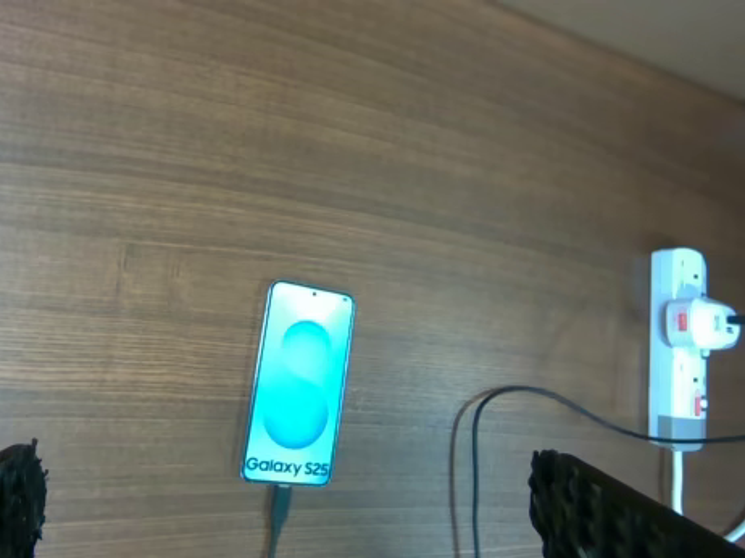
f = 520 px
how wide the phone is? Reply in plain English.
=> Looks like 7.0 centimetres.
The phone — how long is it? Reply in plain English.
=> I'd say 14.5 centimetres.
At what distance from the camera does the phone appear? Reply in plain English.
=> The camera is 39.7 centimetres from the phone.
